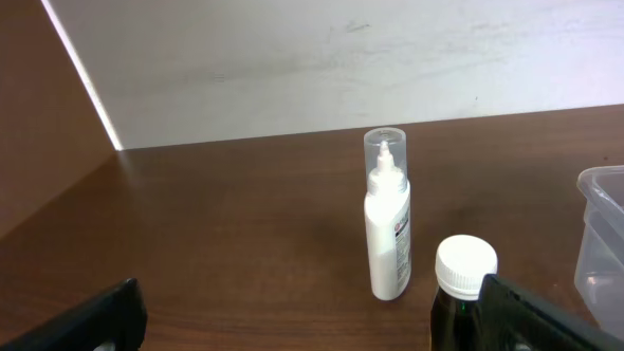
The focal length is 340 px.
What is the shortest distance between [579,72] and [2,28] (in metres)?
0.910

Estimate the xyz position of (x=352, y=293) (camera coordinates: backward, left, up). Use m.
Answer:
(-0.309, -0.037, -0.106)

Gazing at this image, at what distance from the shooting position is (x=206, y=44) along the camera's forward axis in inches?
23.85

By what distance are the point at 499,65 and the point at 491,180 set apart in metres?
0.233

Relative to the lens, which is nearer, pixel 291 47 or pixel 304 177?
pixel 304 177

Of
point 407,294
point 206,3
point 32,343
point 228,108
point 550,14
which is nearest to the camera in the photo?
point 32,343

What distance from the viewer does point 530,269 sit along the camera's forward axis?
0.977 ft

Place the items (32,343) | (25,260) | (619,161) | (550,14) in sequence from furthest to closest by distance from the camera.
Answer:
(550,14) > (25,260) > (619,161) > (32,343)

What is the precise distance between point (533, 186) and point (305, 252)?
10.92 inches

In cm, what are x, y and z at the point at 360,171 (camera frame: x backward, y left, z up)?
(-49.8, -7.0, 0.5)

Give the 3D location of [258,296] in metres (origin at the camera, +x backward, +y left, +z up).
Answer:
(-0.324, 0.050, -0.114)

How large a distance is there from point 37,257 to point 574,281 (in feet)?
1.967

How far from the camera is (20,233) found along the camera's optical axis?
51.1cm

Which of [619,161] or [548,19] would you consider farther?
[548,19]

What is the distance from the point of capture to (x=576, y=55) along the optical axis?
52.0 cm

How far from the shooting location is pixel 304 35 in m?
0.570

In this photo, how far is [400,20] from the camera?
0.535 meters

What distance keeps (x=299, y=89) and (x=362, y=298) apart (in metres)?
0.419

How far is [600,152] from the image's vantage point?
1.433 feet

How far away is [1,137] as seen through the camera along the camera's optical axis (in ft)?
1.708

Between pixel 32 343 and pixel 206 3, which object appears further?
pixel 206 3

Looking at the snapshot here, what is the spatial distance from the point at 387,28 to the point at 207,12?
0.987 feet

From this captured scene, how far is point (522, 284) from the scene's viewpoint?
28.5 centimetres
